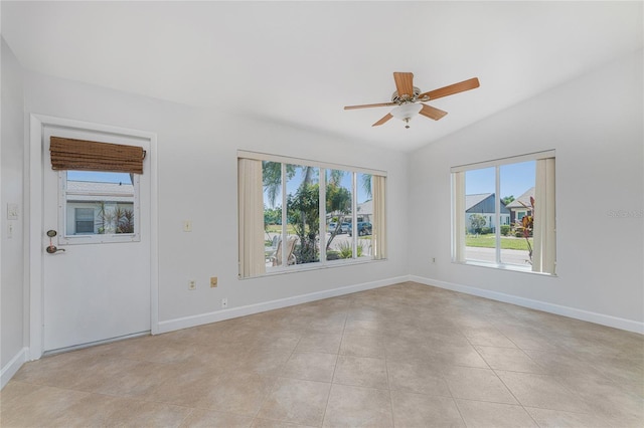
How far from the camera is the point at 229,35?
2227mm

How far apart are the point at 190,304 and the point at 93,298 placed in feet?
2.96

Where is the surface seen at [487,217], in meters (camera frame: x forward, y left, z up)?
(4.45, -2.70, -0.06)

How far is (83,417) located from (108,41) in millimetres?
2707

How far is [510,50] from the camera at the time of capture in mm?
2730

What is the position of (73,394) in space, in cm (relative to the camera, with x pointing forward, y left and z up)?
(195, 177, -129)

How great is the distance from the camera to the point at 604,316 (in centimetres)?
320

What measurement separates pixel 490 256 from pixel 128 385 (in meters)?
4.87

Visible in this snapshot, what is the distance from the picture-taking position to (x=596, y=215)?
328cm

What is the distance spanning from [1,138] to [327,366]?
3079mm

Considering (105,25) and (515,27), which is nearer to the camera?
(105,25)

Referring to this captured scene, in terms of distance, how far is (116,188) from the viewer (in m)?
2.84

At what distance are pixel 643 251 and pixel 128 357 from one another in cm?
536

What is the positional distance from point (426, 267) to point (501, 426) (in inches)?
144

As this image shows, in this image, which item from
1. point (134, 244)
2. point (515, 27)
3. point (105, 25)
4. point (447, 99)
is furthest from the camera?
point (447, 99)

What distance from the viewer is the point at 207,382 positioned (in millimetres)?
2086

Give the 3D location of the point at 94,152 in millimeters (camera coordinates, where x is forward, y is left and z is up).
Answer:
(2688, 2242, 609)

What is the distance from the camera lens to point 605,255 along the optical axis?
322cm

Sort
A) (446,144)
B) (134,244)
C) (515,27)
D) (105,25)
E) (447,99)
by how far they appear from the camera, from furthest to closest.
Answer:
1. (446,144)
2. (447,99)
3. (134,244)
4. (515,27)
5. (105,25)

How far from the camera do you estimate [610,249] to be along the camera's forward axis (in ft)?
10.5

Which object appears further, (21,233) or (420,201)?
(420,201)

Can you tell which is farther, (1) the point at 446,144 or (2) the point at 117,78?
(1) the point at 446,144

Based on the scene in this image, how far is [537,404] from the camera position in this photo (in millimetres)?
1833
